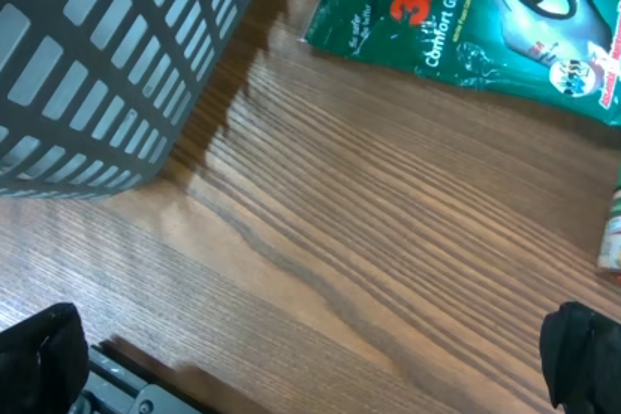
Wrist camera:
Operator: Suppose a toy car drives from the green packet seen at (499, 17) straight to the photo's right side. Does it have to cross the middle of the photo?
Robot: No
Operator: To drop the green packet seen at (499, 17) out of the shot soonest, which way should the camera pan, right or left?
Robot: Left
